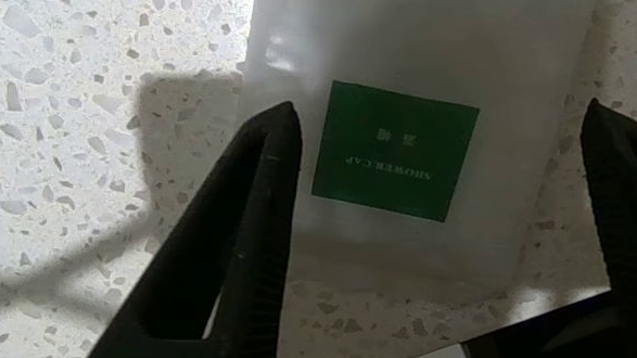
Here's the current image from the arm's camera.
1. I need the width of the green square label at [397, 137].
About 2.9 cm.
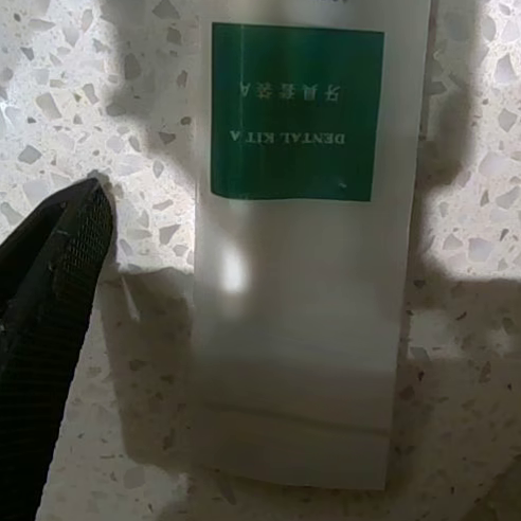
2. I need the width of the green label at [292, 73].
About 2.7 cm.
